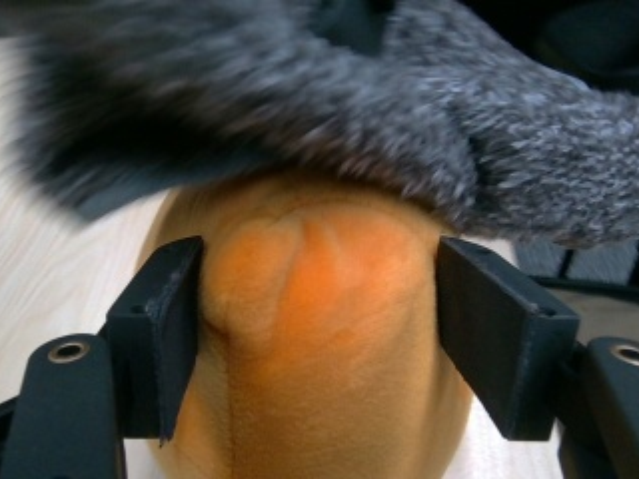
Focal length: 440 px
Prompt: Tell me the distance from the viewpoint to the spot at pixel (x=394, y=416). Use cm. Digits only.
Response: 8.8

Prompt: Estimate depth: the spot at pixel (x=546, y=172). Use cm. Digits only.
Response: 12.6

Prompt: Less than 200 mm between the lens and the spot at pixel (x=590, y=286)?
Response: Nope.

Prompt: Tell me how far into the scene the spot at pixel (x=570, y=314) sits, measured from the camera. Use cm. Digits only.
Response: 7.4

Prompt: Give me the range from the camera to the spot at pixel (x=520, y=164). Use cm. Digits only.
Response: 12.3

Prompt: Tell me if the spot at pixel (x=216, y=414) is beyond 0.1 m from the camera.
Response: Nope.

